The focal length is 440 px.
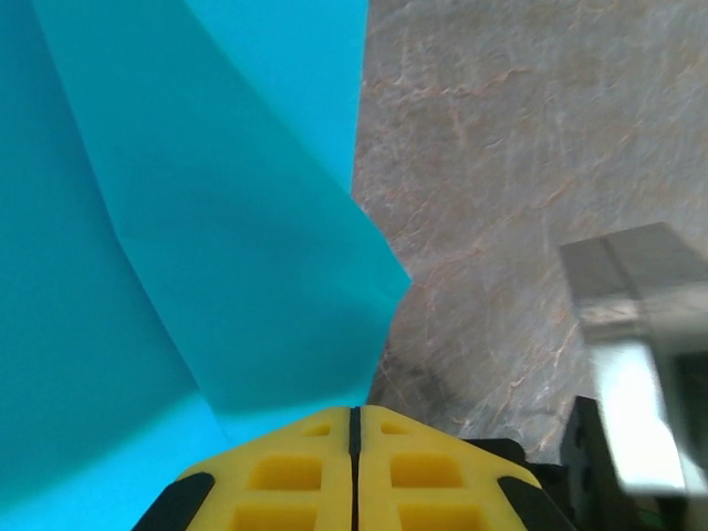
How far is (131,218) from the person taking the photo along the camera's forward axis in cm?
8.0

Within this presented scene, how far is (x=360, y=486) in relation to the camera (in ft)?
0.20

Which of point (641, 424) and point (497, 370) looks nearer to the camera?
point (641, 424)

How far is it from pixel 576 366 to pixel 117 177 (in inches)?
10.70

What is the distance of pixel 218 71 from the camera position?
83mm

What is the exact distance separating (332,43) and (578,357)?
242 mm

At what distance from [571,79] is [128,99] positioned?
0.16m

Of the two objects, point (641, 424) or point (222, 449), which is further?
point (222, 449)

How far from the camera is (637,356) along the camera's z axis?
0.07 metres

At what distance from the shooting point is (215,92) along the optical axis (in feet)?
0.28

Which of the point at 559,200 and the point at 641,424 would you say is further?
the point at 559,200

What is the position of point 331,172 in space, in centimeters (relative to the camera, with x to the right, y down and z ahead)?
(-0.4, -2.3, 10.7)

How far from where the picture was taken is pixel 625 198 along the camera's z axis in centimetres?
24.1

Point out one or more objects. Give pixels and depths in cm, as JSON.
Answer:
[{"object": "paper", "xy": [221, 221], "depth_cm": 8.9}]

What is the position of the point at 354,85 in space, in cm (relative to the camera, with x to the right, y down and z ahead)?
(0.1, -4.4, 10.5)

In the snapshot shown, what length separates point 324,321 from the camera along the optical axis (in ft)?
0.35

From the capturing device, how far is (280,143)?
9.5cm

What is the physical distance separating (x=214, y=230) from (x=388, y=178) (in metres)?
0.05
